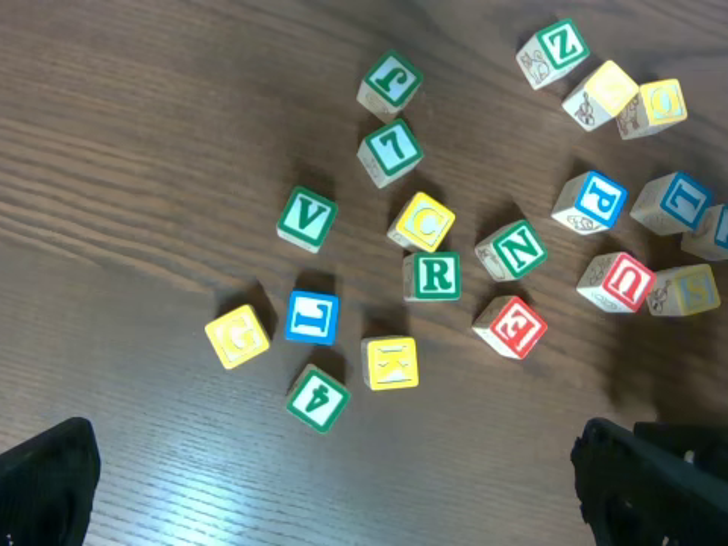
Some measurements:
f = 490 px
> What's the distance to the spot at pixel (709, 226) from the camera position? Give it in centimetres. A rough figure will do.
36cm
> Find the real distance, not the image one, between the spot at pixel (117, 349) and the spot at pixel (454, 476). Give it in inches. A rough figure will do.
9in
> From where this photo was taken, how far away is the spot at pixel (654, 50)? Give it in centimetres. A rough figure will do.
39cm
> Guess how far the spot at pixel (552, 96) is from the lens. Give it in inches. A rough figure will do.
15in
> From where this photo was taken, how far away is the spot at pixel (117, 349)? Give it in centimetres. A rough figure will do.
31cm
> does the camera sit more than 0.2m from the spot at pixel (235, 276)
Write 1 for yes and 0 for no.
1
